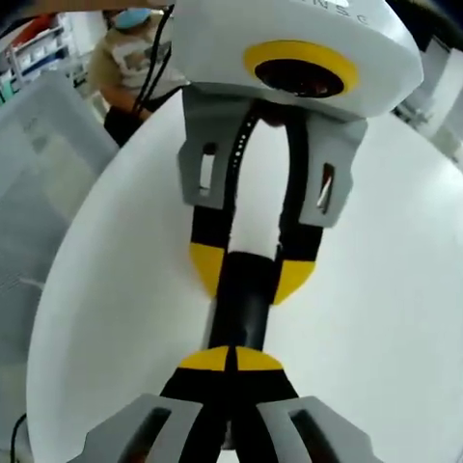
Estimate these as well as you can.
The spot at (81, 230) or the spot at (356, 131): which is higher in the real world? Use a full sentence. The one that's higher is the spot at (356, 131).
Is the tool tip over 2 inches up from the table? no
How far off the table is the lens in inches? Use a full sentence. The lens's height over the table is 6.1 inches.
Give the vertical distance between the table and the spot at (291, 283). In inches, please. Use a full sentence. The spot at (291, 283) is 1.3 inches above the table.
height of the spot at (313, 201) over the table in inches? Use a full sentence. Relative to the table, the height of the spot at (313, 201) is 3.1 inches.
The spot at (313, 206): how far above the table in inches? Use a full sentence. Relative to the table, the height of the spot at (313, 206) is 3.0 inches.
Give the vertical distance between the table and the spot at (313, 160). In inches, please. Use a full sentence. Measured up from the table, the spot at (313, 160) is at 3.7 inches.
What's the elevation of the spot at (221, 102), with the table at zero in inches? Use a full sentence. Relative to the table, the height of the spot at (221, 102) is 4.4 inches.
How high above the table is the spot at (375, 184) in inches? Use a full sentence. The spot at (375, 184) is 0.0 inches above the table.
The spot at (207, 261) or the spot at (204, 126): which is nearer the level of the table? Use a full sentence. Of the spot at (207, 261) and the spot at (204, 126), the spot at (207, 261) is lower.
